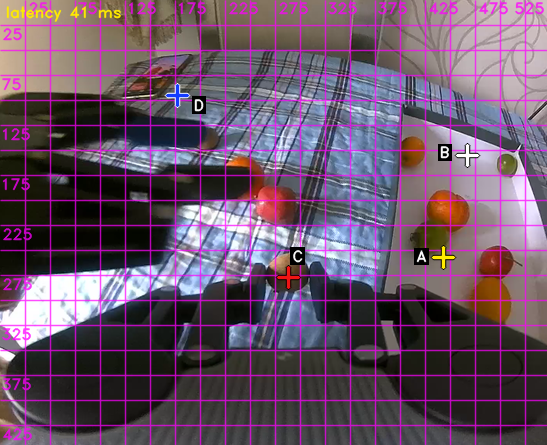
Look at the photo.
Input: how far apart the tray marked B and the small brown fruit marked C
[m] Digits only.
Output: 0.292
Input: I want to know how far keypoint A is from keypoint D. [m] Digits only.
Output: 0.408
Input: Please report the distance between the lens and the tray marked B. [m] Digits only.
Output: 0.285
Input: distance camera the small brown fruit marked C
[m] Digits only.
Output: 0.133
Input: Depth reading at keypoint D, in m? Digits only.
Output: 0.390
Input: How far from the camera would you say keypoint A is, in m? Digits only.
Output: 0.210
